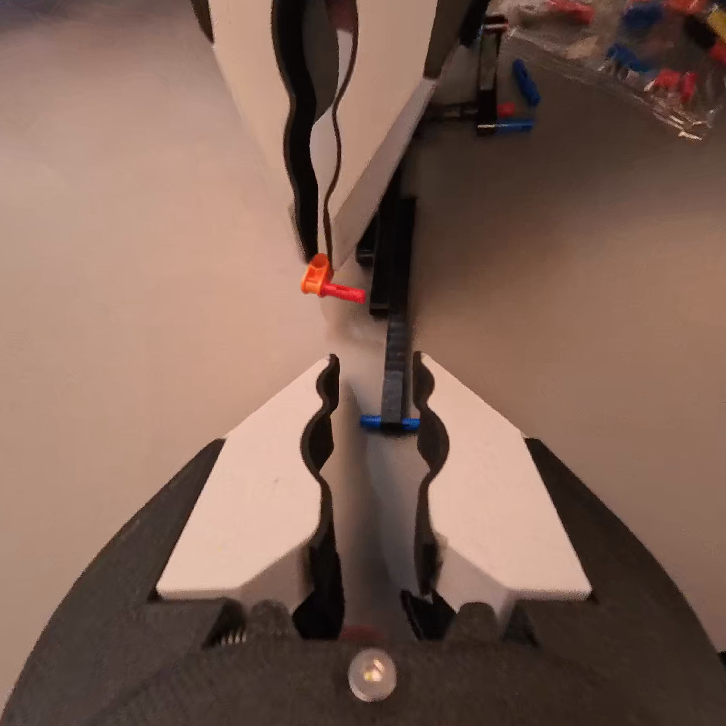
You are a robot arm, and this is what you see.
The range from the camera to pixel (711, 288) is 15.2 centimetres.
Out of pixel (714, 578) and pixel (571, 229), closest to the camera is pixel (714, 578).
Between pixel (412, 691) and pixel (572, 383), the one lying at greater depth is pixel (572, 383).
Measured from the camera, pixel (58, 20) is 25.4 centimetres away.
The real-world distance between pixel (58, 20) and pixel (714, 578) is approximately 41.5 centimetres.
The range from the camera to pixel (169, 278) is 18.9 centimetres.
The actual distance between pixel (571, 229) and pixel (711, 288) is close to 5.7 centimetres.
